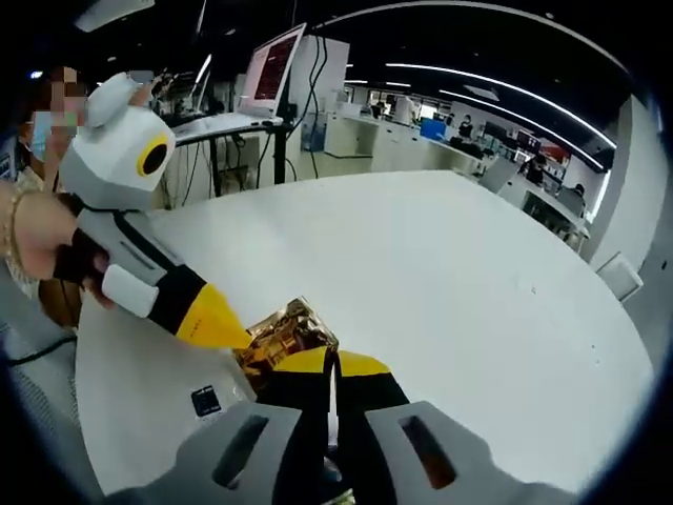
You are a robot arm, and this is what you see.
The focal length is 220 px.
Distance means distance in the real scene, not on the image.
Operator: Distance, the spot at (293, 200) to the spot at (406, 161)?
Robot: 236.8 cm
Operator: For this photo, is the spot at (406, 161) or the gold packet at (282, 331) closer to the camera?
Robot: the gold packet at (282, 331)
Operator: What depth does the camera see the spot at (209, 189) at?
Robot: 151.3 cm
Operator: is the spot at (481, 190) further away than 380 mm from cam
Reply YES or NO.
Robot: YES
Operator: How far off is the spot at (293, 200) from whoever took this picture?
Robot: 39.3 cm
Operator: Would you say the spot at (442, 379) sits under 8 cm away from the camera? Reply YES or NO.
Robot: NO
